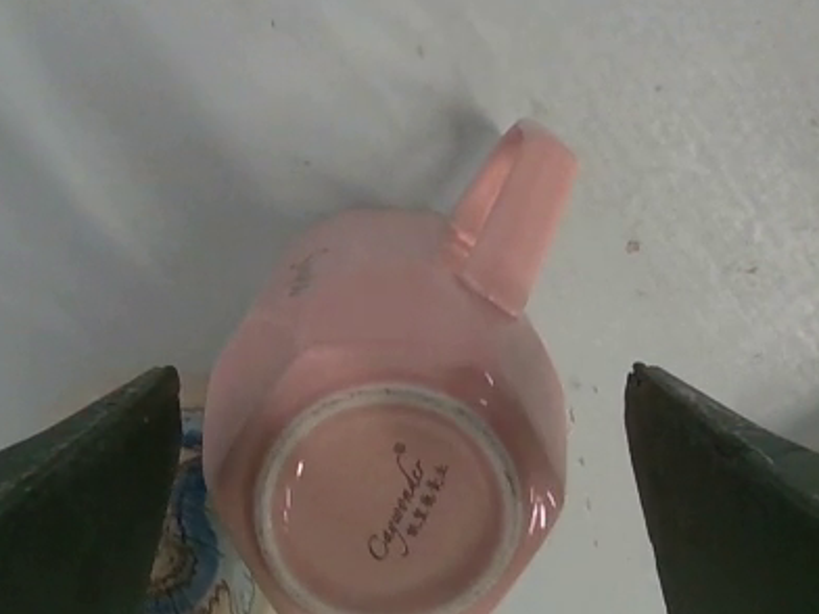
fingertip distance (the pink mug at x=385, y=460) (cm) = 1.4
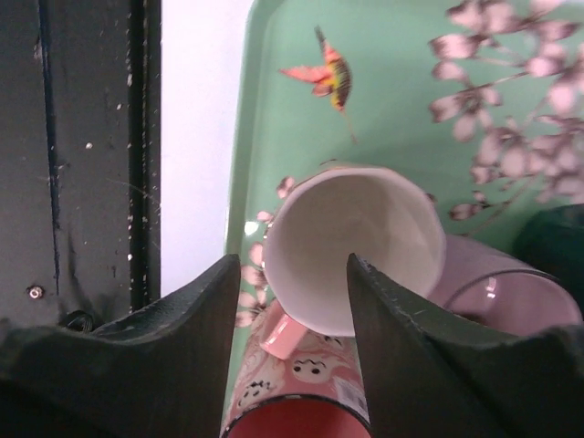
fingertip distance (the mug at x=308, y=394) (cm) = 7.3
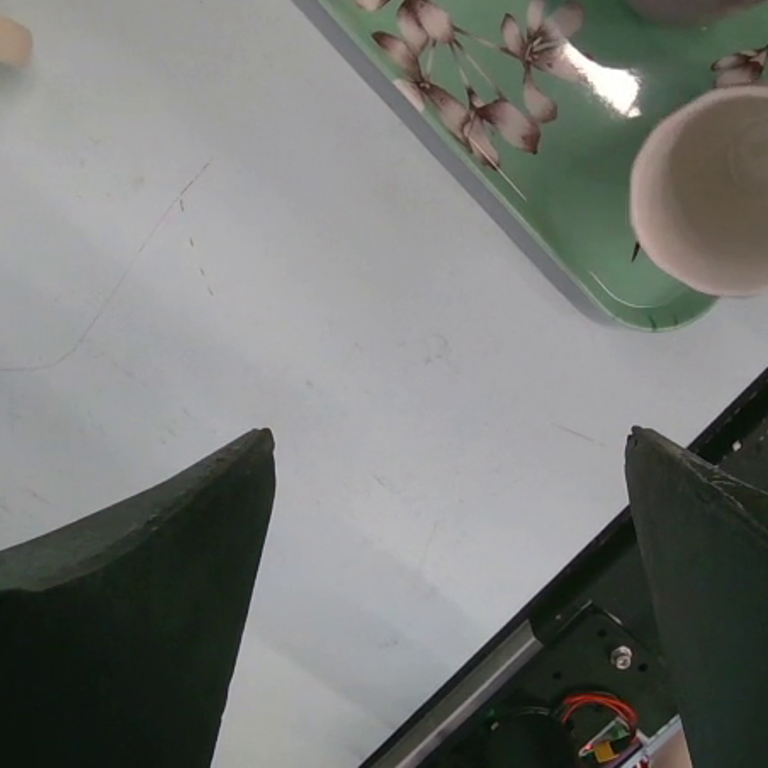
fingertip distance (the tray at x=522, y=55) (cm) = 26.1
